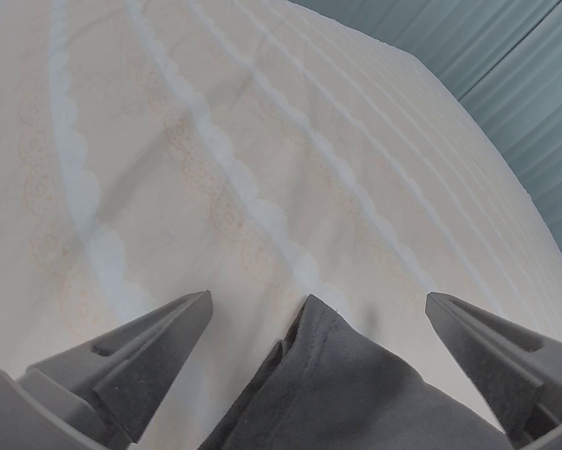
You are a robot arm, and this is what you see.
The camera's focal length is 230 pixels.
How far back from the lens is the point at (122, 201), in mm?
around 101 mm
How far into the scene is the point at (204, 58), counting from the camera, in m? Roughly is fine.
around 0.17 m
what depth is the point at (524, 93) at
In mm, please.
around 690 mm
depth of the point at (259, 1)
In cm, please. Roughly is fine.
around 28 cm
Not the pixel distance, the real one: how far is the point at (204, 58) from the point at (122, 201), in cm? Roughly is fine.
around 14 cm
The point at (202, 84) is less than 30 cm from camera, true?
yes
